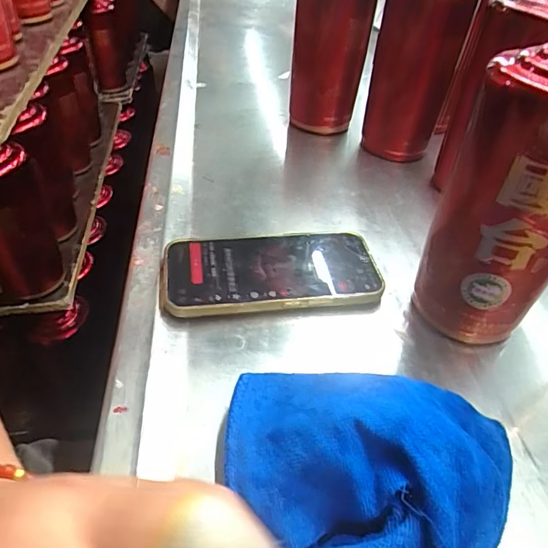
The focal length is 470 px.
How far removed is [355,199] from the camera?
1.454ft

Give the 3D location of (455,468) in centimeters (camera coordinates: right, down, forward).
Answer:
(7.4, 7.9, 19.0)

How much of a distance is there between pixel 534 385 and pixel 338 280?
14.3 cm

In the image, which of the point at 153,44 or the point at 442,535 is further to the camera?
the point at 153,44

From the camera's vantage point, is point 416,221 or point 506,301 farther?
point 416,221

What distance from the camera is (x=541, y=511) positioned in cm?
23.7

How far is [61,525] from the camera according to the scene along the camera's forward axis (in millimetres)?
130

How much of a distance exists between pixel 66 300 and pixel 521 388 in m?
0.481

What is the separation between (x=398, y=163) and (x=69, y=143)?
1.532 ft

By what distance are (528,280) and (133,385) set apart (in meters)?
0.238

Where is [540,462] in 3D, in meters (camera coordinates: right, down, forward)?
(0.147, 0.104, 0.258)

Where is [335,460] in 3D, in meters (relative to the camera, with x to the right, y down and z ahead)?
(0.026, 0.079, 0.198)

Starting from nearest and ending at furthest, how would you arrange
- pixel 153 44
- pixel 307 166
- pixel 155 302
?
pixel 155 302, pixel 307 166, pixel 153 44

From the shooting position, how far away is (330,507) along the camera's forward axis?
0.199 metres

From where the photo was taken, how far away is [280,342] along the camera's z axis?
31.1cm

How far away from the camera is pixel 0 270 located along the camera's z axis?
52.4 cm

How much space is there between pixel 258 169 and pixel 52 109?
0.981 ft

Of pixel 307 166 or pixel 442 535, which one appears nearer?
pixel 442 535

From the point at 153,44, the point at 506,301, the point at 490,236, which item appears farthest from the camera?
the point at 153,44

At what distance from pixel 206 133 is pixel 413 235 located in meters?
0.857

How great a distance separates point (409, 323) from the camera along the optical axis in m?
0.330

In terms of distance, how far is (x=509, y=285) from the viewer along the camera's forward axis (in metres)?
0.273

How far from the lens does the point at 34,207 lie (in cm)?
50.7
